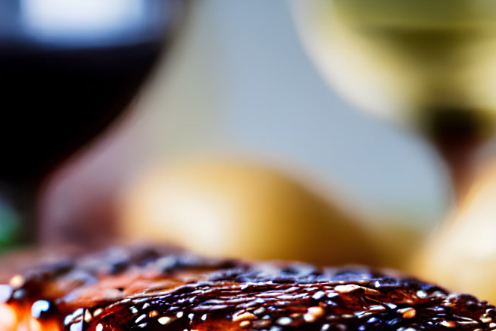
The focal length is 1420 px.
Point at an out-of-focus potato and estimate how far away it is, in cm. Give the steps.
Position in the image: (241, 213)
Opposite edges: (123, 195), (372, 239)
Size in pixels = √((372 − 123)² + (239 − 195)²) = 253 px
Actual size ≈ 6.9 cm
Distance = focal length × actual size / size in pixels = 1420 × 6.9 / 253 = 38.7 cm
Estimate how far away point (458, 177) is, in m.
0.41
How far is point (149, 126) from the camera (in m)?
0.54
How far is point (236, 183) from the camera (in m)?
0.39
